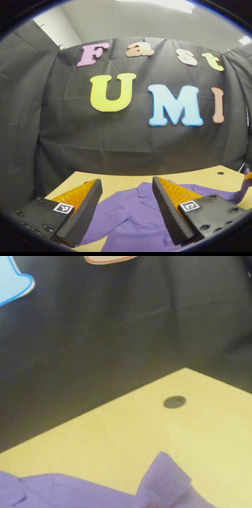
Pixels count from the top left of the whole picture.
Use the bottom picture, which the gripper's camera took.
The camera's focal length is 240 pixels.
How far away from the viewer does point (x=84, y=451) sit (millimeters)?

430 millimeters

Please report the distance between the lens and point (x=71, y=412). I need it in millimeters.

572 millimeters

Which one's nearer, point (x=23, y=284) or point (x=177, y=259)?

Point (x=23, y=284)

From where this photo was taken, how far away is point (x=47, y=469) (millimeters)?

409 millimeters

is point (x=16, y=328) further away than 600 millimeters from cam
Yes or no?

No

